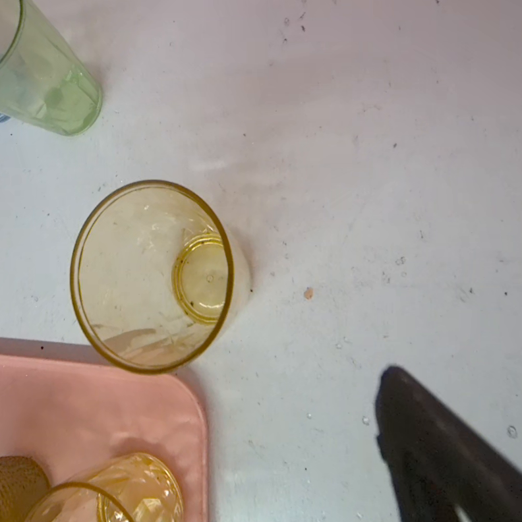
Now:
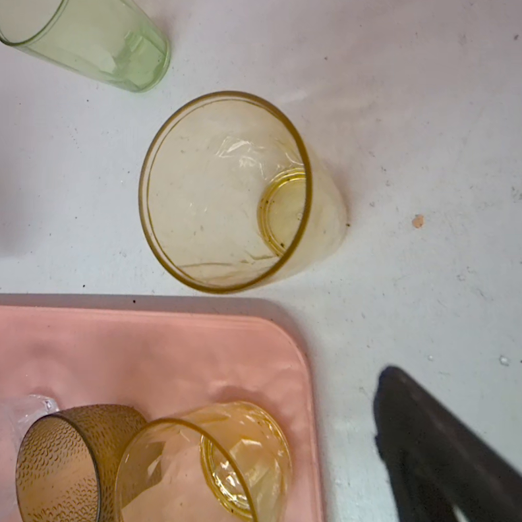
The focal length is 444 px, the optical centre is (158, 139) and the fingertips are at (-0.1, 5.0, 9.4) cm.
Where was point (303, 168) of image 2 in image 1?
[219, 239]
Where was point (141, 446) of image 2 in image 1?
[43, 509]
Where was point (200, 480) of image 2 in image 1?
out of view
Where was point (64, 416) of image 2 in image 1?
out of view
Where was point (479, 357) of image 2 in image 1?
[347, 417]
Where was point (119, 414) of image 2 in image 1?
[18, 469]
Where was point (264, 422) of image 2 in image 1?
[162, 476]
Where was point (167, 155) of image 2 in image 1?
[101, 228]
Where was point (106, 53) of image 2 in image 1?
[39, 100]
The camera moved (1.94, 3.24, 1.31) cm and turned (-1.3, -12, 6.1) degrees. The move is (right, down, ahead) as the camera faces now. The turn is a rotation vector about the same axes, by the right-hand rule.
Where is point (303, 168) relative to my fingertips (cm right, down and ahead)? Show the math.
Same point in image 1: (219, 239)
Lens distortion: small, but non-square pixels can throw off triangulation
Depth ≈ 17.6 cm
Right of the camera = (x − centre x) × depth / focal length = (303 − 158) × 17.6 / 444 = 5.7 cm
Down from the camera = (y − centre y) × depth / focal length = (168 − 139) × 17.6 / 444 = 1.1 cm
Offset = (right, down, depth) − fingertips = (5.7, 1.1, 17.6) − (-0.1, 5.0, 9.4) = (5.8, -3.9, 8.2) cm
Would closing now pinch that exact spot? no
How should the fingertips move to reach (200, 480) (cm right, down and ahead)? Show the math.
Same point in image 1: out of view, so can't triangulate
Depth ≈ 29.9 cm
Right of the camera ≈ 2.9 cm
Down from the camera ≈ 21.5 cm
Offset = (right, down, depth) − fingertips = (2.9, 21.5, 29.9) − (-0.1, 5.0, 9.4) = (3.0, 16.5, 20.5) cm
Would closing now pinch that exact spot? no
